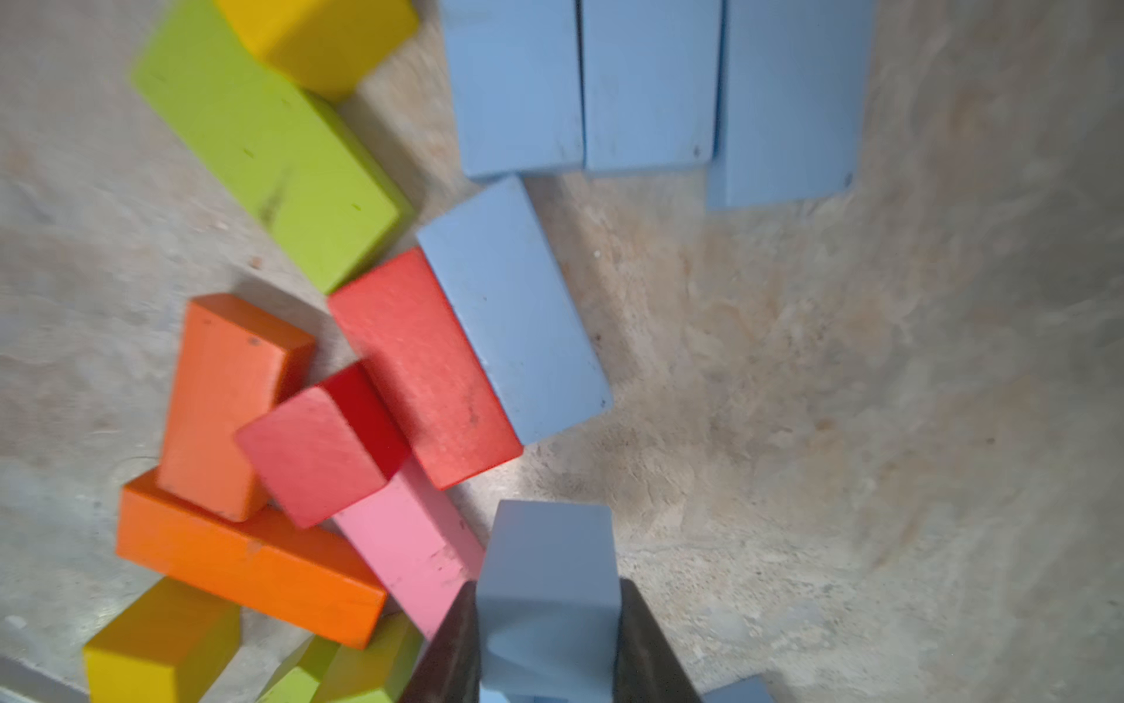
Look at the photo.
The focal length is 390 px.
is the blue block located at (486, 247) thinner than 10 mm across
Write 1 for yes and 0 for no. 0
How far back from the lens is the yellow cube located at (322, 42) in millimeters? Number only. 83
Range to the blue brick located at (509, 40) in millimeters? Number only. 86
